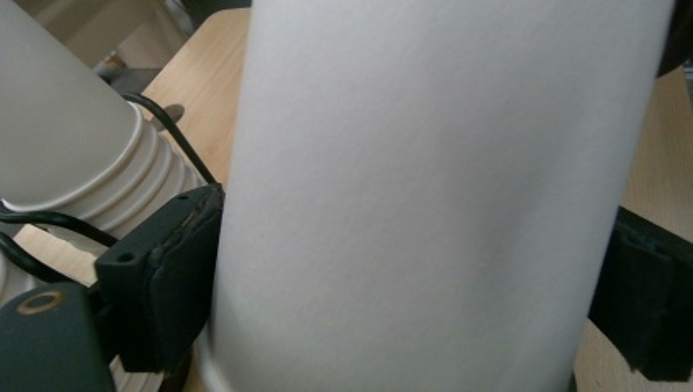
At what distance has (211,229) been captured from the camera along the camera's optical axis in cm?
8.0

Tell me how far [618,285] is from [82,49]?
5.967ft

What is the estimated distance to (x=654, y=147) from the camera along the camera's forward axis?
0.800 feet

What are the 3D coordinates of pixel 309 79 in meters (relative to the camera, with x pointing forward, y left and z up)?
(0.051, 0.005, 0.017)

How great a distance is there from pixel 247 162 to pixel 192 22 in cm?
184.8

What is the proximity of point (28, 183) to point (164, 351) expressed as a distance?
6.51 inches

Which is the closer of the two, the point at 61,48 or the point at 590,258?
the point at 590,258

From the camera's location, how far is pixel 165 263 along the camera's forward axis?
2.63 inches

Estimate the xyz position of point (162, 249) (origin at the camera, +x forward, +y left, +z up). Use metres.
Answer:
(0.068, 0.035, -0.010)

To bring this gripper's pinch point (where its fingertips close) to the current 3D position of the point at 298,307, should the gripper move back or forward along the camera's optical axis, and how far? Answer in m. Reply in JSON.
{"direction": "back", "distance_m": 0.054}

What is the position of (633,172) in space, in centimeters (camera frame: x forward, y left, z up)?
(23.9, -19.5, 1.6)

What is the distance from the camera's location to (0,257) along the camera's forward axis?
166 millimetres

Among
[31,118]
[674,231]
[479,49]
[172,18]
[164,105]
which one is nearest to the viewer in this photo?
[479,49]

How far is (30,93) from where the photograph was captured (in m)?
0.16

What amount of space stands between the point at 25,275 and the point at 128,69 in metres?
2.34

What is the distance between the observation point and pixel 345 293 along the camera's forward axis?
2.22 inches

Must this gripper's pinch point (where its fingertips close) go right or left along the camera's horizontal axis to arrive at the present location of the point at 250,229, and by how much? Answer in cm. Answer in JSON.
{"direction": "left", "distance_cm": 2.6}

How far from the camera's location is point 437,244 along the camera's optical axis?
0.174 feet

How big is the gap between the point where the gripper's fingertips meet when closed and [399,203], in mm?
62

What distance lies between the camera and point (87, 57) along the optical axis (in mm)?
1420

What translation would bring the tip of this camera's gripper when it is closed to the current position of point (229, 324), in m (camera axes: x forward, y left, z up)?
(-0.045, 0.032, -0.018)

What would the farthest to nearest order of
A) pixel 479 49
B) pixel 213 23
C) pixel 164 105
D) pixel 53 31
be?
pixel 53 31
pixel 213 23
pixel 164 105
pixel 479 49

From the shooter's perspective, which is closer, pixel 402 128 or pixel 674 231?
pixel 402 128

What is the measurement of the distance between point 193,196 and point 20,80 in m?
0.14

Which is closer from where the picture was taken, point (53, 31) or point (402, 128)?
point (402, 128)

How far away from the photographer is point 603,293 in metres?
0.07
